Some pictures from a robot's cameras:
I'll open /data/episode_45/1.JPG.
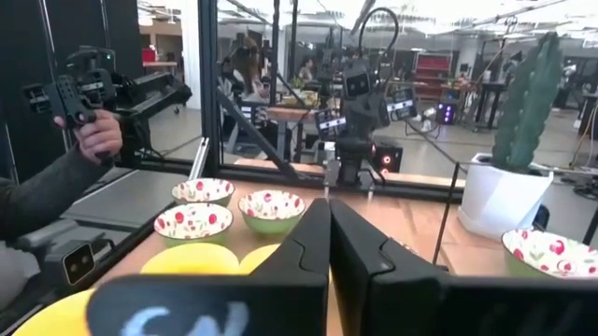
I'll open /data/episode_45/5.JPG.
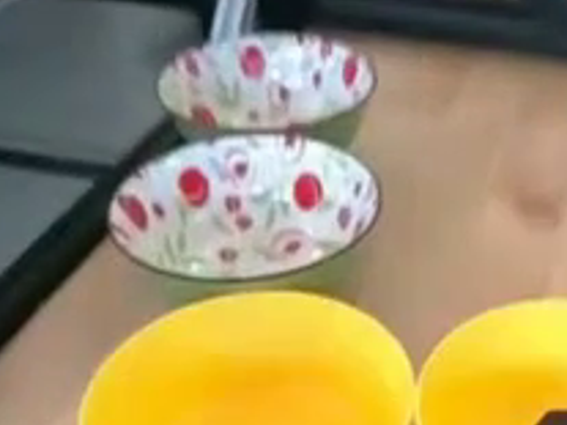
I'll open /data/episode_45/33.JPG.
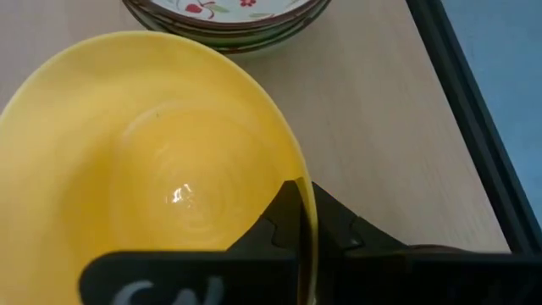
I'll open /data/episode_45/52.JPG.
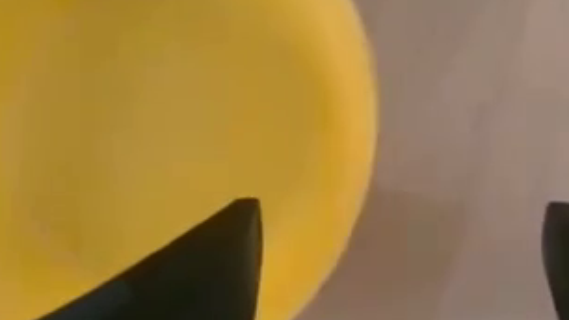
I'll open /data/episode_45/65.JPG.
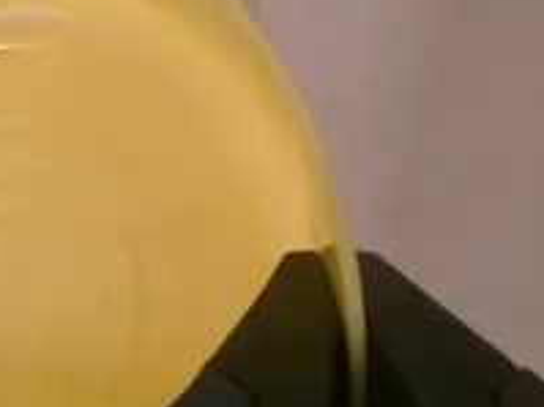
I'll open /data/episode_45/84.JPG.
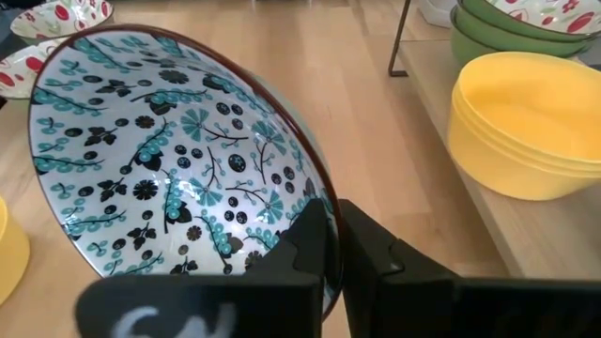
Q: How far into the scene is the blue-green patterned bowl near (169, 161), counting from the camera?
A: 14.0 cm
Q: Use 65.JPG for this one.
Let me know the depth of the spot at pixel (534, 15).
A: 23.4 cm
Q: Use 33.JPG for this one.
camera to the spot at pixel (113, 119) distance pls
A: 12.5 cm
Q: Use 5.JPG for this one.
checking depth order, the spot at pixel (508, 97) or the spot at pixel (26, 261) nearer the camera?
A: The spot at pixel (26, 261)
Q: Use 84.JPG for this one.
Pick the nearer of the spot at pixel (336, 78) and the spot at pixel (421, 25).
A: The spot at pixel (336, 78)
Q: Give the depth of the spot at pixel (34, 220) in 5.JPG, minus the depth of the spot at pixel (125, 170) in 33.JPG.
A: 39.9 cm
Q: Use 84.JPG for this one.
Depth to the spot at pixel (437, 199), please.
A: 26.7 cm
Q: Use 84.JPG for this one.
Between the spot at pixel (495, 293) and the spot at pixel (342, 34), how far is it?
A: 51.4 cm
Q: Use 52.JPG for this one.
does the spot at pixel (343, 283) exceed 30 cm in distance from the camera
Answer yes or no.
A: No
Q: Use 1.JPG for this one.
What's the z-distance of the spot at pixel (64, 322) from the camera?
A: 32.4 cm
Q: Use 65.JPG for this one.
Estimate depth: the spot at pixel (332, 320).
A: 8.6 cm
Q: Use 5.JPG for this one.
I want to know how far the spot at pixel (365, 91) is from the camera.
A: 54.3 cm
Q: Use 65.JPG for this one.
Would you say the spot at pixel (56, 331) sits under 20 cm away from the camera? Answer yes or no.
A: Yes
